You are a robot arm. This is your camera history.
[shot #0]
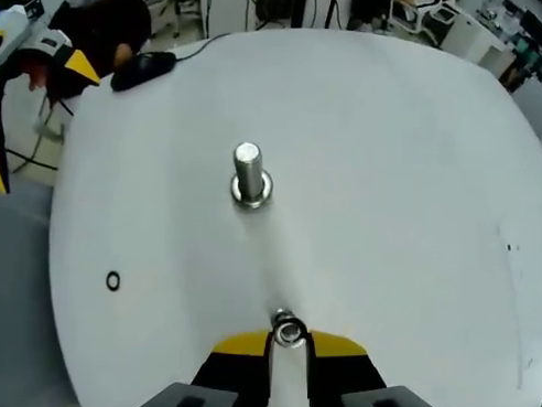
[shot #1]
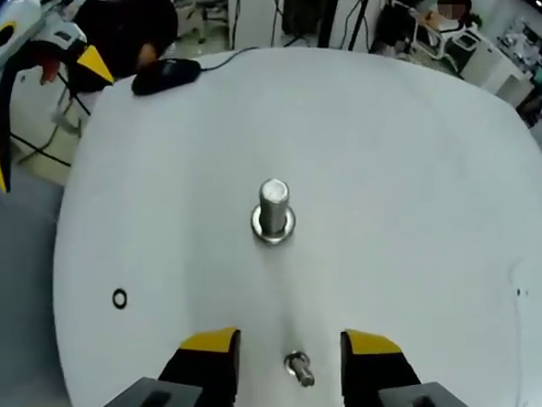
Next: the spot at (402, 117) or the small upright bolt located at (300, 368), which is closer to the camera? Pretty sure it's the small upright bolt located at (300, 368).
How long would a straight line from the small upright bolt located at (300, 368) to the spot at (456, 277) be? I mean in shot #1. About 0.192 meters apart.
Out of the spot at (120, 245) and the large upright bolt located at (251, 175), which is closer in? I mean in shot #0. The large upright bolt located at (251, 175), I think.
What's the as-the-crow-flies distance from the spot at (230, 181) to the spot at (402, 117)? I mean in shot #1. About 0.254 meters apart.
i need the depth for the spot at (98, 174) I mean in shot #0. Depth: 0.220 meters.
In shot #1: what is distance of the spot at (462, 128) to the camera That's 0.293 meters.
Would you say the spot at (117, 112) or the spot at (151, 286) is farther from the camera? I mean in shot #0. The spot at (117, 112).
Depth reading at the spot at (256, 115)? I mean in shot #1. I'd say 0.262 meters.
